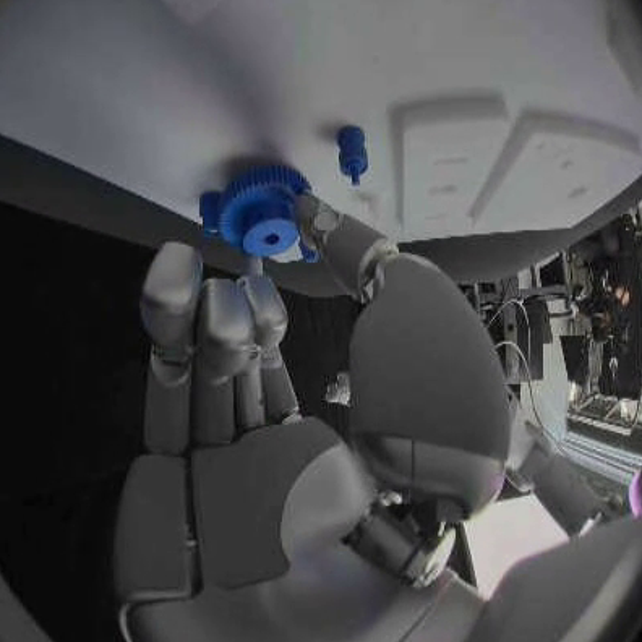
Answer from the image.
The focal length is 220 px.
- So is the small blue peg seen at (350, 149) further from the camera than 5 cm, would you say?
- Yep.
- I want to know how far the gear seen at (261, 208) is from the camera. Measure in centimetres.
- ~11.3 cm.
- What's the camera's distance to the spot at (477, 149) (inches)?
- ~3.2 in.
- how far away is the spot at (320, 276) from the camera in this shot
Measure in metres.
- ~0.429 m.
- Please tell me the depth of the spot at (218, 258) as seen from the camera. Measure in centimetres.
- ~27.1 cm.
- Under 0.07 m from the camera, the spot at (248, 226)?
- Nope.
